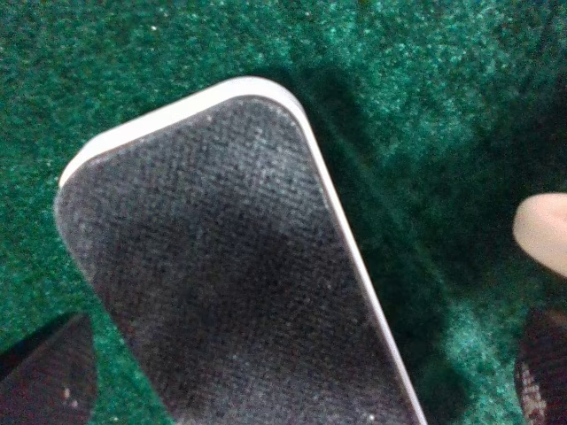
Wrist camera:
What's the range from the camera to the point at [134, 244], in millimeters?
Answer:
111 mm
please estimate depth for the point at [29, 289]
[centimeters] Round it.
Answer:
14 cm
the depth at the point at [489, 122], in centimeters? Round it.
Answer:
14 cm
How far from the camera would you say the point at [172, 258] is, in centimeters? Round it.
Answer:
11 cm
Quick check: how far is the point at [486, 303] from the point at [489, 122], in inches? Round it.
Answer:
2 in
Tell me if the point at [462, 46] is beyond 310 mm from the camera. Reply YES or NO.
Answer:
NO
